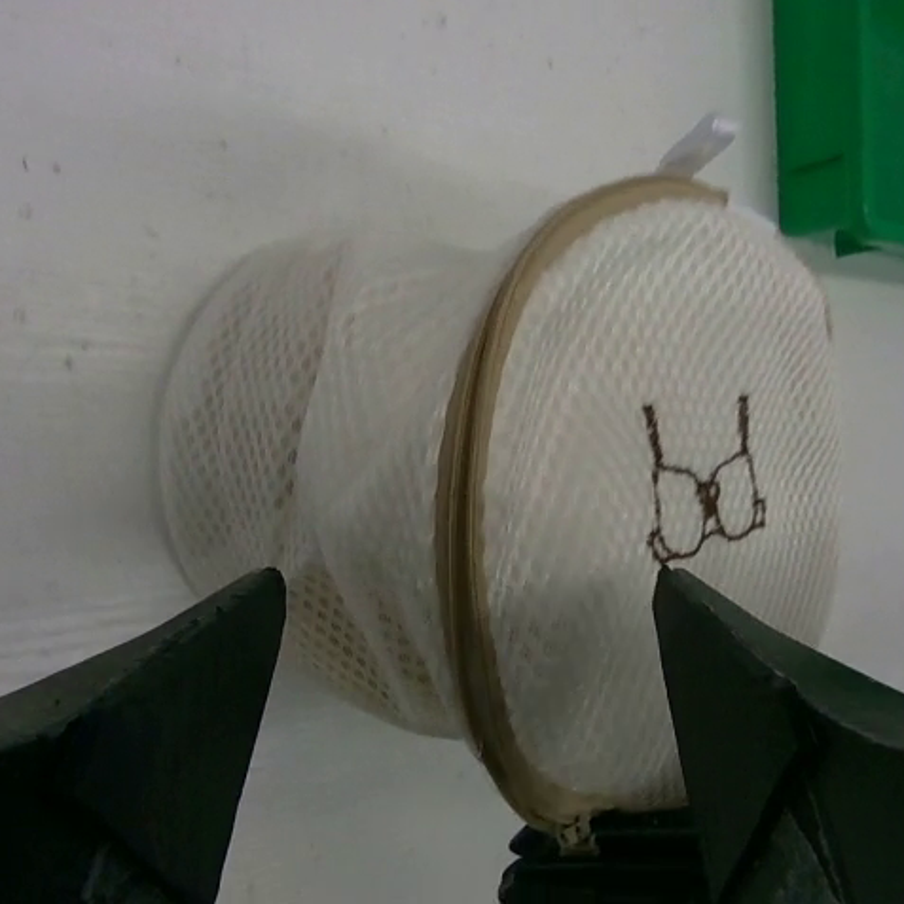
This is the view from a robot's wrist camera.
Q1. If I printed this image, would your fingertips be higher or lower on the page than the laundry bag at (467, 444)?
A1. lower

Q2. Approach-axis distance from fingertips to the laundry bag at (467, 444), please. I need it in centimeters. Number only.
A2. 1.4

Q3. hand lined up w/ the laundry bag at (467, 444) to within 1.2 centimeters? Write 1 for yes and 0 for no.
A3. 0

